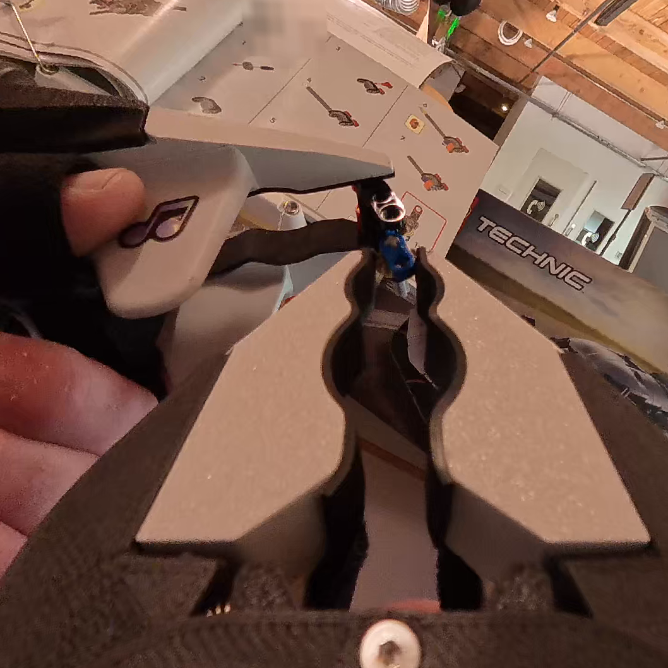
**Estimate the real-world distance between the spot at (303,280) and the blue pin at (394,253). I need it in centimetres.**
Around 4.2 centimetres

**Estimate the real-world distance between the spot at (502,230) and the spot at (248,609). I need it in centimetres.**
Around 46.3 centimetres

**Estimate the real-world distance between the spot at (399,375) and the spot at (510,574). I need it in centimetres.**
Around 47.2 centimetres

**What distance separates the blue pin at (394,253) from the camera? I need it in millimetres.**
Around 139 millimetres

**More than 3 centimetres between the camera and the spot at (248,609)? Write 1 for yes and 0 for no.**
1

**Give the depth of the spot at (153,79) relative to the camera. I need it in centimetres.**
Around 37.0 centimetres

